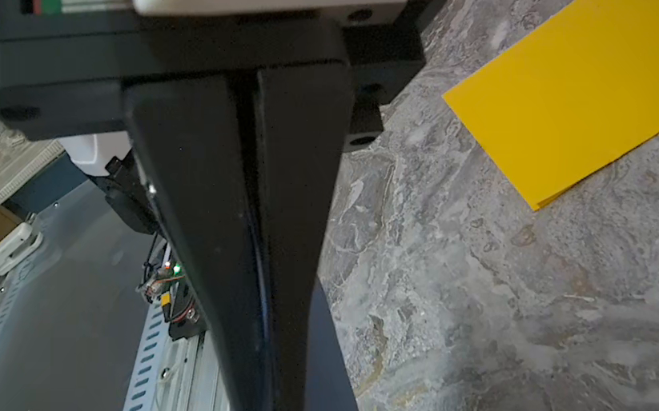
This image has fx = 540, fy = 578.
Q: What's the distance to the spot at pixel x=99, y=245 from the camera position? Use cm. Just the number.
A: 73.3
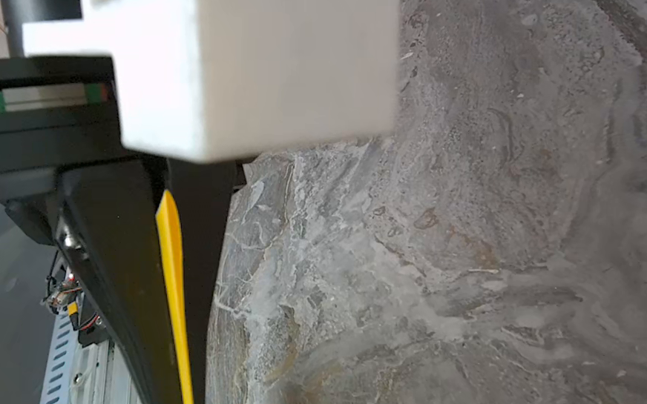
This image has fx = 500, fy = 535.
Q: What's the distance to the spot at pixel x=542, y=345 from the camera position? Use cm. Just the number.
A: 28.0
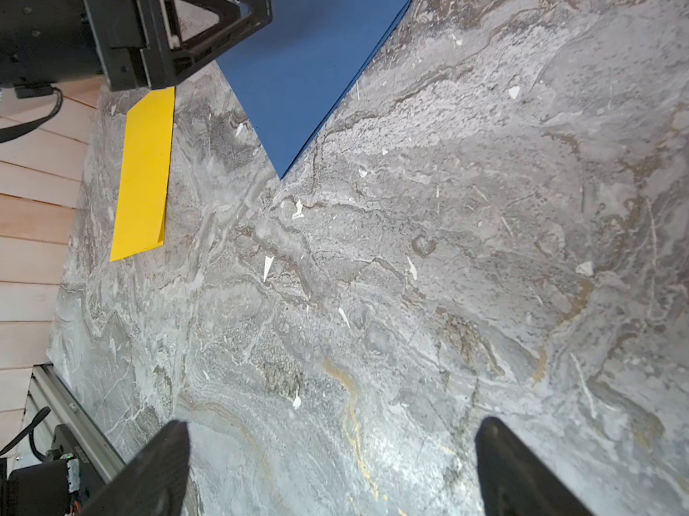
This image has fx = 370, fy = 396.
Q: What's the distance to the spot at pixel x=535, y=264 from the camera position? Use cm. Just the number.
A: 17.5
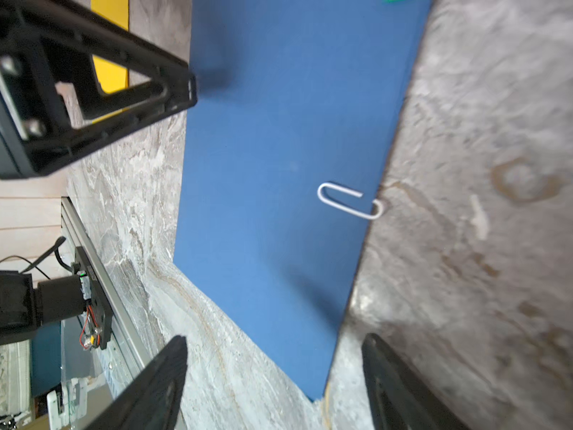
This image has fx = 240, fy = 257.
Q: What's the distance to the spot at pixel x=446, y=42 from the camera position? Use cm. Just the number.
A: 8.0
